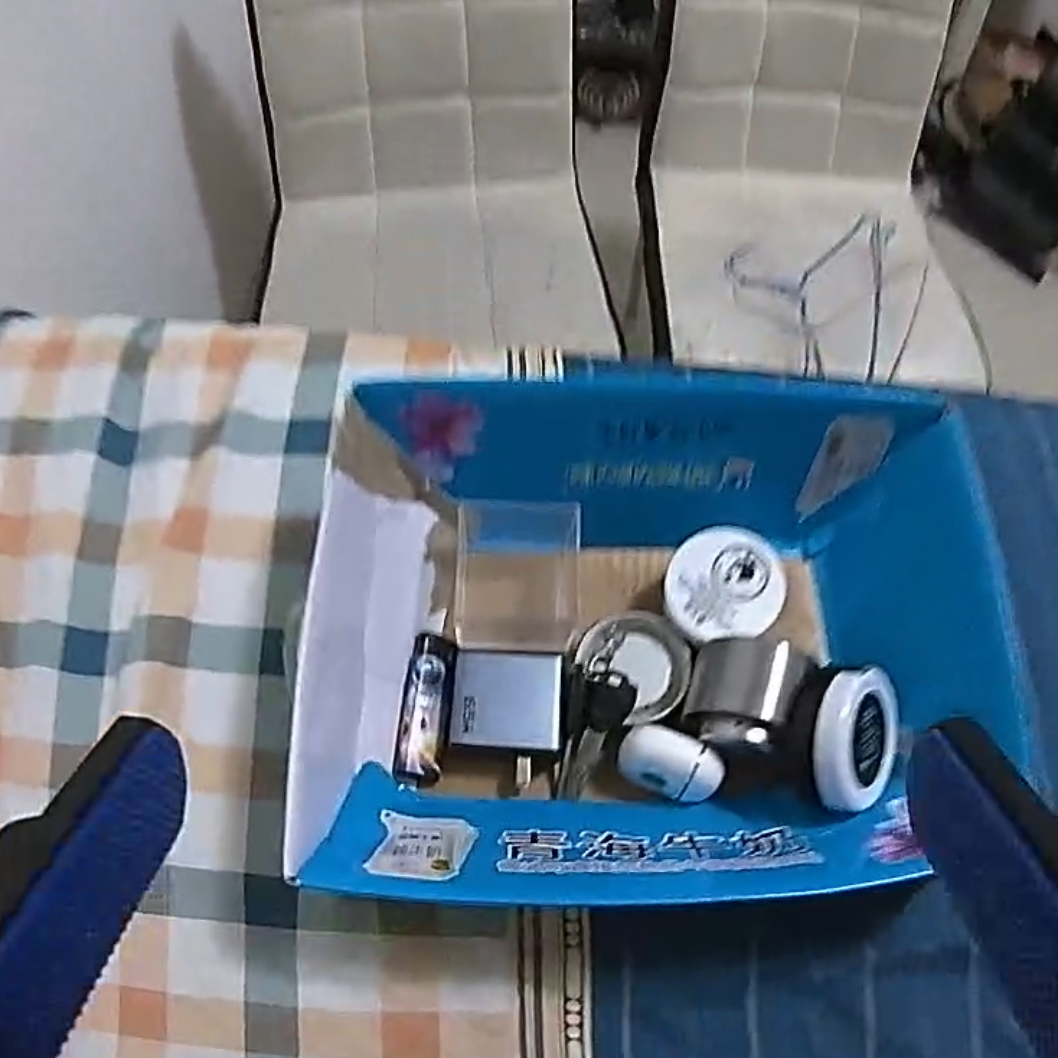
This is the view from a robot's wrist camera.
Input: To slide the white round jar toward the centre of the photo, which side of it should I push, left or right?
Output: right
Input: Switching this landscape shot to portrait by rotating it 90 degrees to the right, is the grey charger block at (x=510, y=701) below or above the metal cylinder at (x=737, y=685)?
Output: above
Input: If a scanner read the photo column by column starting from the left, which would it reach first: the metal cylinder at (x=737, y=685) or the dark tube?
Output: the dark tube
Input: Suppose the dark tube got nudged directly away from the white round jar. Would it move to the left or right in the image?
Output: left
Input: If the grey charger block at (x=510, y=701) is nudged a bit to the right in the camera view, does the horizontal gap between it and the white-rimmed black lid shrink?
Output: yes
